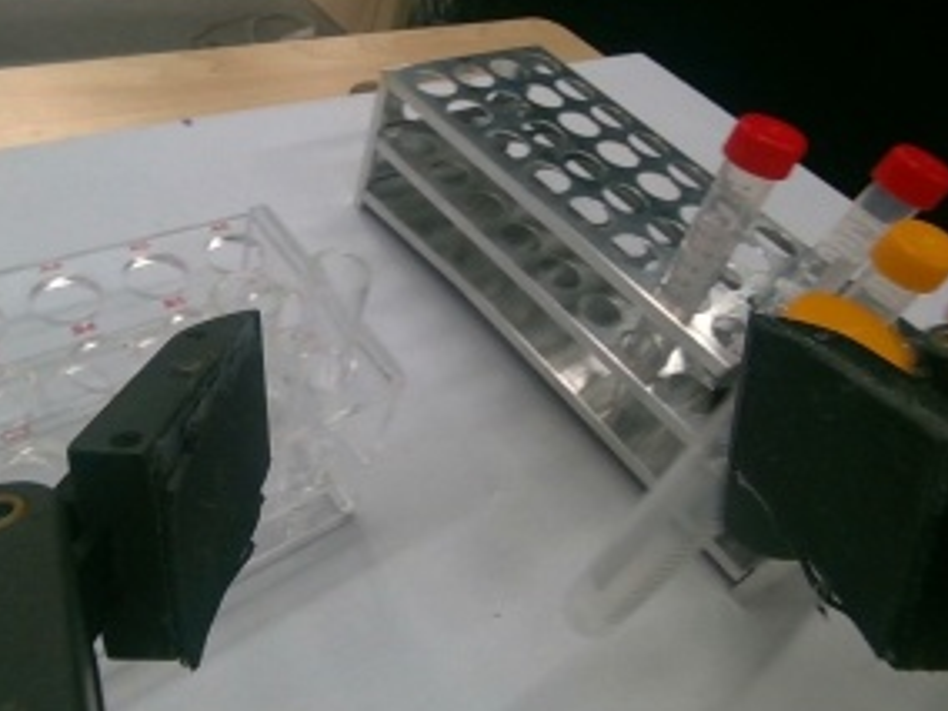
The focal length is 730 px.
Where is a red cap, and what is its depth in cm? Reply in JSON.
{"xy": [762, 148], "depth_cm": 20.8}
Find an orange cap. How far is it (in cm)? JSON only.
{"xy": [916, 255], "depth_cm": 20.2}
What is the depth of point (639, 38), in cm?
117.0
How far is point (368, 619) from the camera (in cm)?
22.3
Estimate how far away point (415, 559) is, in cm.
24.1
